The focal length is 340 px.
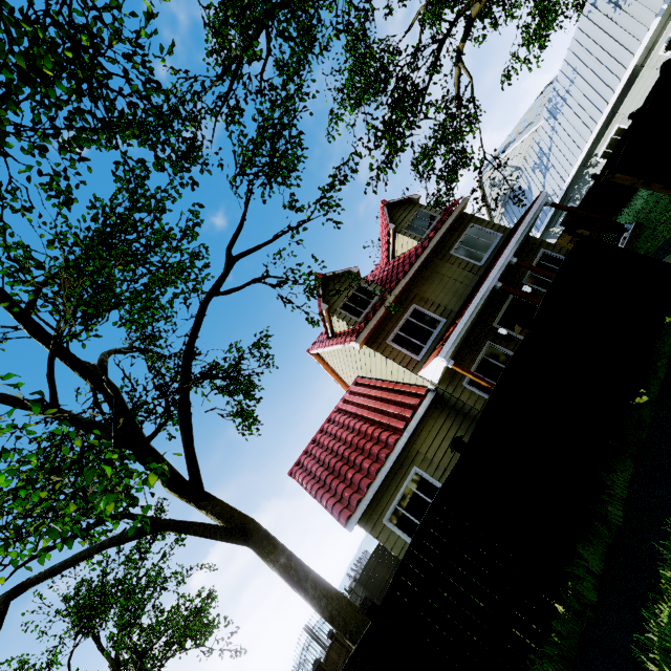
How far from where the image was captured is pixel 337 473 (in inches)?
474

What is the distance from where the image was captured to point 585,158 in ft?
63.8

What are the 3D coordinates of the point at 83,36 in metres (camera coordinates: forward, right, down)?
(5.55, -4.17, -4.96)

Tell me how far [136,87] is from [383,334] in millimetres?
9658

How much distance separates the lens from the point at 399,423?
11.4 m

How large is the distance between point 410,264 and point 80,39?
11209 millimetres

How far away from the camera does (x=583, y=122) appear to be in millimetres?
18438

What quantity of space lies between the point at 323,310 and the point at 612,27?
1930 cm

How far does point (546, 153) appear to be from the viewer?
21828 mm

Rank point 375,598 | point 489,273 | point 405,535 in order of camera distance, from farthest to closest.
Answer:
1. point 375,598
2. point 489,273
3. point 405,535

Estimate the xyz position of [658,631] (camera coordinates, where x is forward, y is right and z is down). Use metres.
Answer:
(3.06, 2.95, 2.70)

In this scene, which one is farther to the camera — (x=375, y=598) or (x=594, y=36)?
(x=375, y=598)

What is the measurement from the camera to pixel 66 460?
37.6 ft

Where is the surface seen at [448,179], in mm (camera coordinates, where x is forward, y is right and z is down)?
(14375, 4829, -6671)

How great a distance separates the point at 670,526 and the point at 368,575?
22857 millimetres

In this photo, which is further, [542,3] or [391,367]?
[542,3]

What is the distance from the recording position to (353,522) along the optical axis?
1011 centimetres

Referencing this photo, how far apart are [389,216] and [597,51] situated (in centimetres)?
1383

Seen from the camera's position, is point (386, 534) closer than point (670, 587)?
No

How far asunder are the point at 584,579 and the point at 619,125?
2226cm

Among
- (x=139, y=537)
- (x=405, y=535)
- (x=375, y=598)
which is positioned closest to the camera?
(x=139, y=537)

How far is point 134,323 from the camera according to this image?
8.30m

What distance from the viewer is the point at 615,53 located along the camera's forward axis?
15.9 meters
